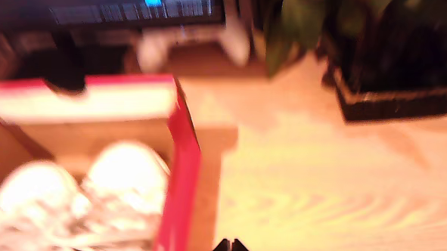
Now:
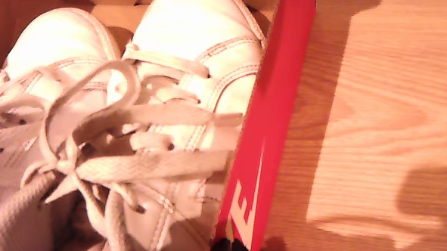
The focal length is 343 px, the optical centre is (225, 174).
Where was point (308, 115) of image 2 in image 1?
[209, 210]
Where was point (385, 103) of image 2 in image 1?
[251, 197]
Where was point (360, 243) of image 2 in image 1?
out of view
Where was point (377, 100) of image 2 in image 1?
[246, 196]
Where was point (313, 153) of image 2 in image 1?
[215, 231]
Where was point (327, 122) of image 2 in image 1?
[220, 213]
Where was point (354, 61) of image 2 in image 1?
[231, 176]
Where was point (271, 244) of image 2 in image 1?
out of view
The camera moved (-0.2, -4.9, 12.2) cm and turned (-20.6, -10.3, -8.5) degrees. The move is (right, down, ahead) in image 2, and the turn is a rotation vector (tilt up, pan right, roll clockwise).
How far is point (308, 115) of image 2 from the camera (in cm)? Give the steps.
Same point in image 1: (209, 210)
Lens distortion: small
With the camera's turn undone = (209, 210) rotated by (20.6, 10.3, 8.5) degrees = (276, 86)
Disparity in x = 276 - 308 = -32 px
Pixels from centre = 276 - 225 = 51 px
Depth = (focal length * move right - pixels from centre * move ahead) / disparity = (343 * (-0.2) - 51 * 12.2) / (-32) = (-68.6 - 622.2) / (-32) = -690.8 / (-32) = 21.6 cm
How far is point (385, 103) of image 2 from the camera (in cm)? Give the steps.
Same point in image 1: (251, 197)
Lens distortion: small
With the camera's turn undone = (251, 197) rotated by (20.6, 10.3, 8.5) degrees = (323, 78)
Disparity in x = 323 - 385 = -62 px
Pixels from centre = 323 - 225 = 98 px
Depth = (focal length * move right - pixels from centre * move ahead) / disparity = (343 * (-0.2) - 98 * 12.2) / (-62) = (-68.6 - 1195.6) / (-62) = -1264.2 / (-62) = 20.4 cm
